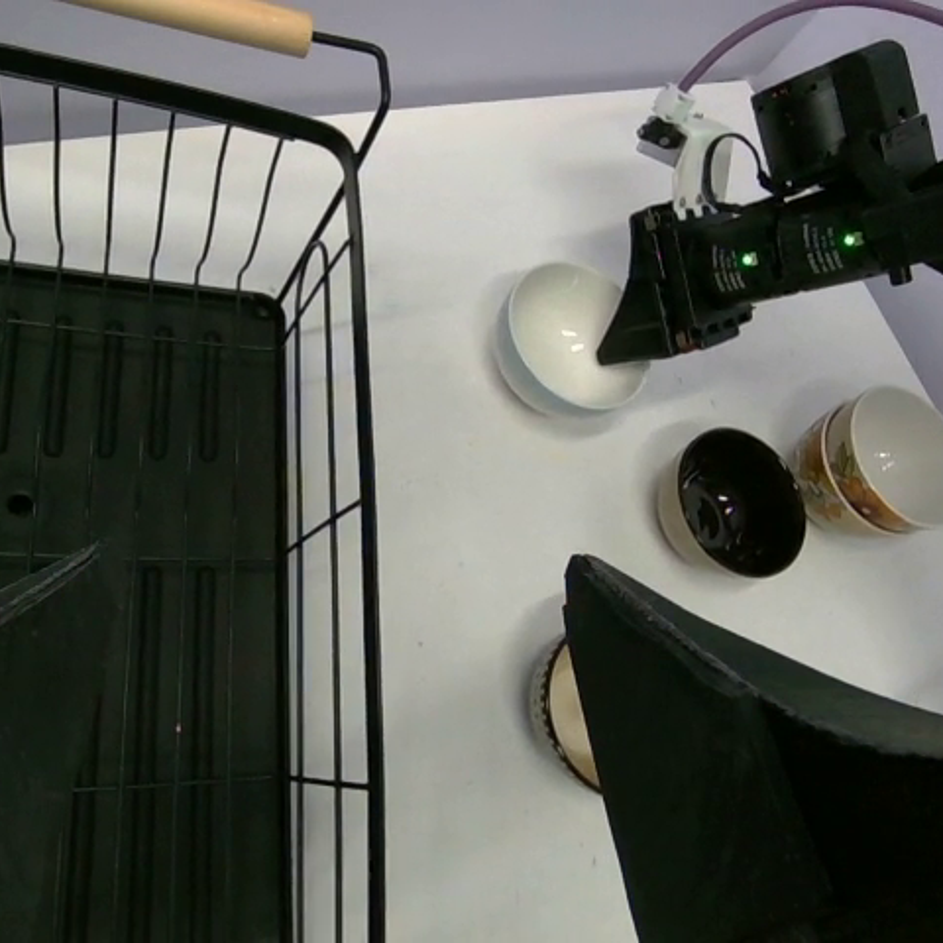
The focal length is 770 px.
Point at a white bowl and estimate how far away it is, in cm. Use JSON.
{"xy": [560, 309], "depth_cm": 59.0}
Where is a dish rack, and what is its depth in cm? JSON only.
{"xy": [54, 285], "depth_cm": 47.4}
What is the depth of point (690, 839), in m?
0.093
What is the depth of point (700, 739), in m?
0.091
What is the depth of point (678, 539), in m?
0.566
